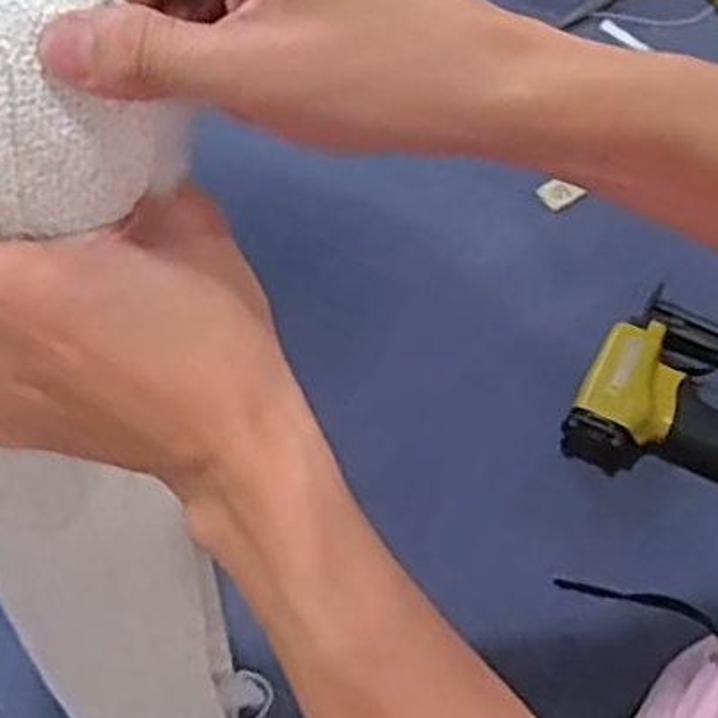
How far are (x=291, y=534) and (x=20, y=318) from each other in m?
0.100

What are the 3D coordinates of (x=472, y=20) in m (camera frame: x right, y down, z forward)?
(0.030, -0.091, 0.270)

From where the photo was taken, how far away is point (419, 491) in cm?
71.5

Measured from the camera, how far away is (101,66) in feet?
0.882

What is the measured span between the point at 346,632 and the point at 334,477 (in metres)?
0.045

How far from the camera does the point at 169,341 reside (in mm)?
312

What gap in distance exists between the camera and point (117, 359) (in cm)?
30.7

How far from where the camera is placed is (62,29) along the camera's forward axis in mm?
275

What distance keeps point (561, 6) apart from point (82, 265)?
0.740 meters

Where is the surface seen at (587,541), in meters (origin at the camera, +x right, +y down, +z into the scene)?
(0.157, 0.122, 0.716)

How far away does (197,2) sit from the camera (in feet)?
0.921

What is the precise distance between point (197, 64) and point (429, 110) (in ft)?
0.196

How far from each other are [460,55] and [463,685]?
0.192m

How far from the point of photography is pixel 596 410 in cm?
71.6

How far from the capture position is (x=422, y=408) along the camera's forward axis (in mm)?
732

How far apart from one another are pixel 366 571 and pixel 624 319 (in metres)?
0.476

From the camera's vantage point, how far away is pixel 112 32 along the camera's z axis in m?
0.266

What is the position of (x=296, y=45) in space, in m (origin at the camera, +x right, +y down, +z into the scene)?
(-0.015, -0.079, 0.256)
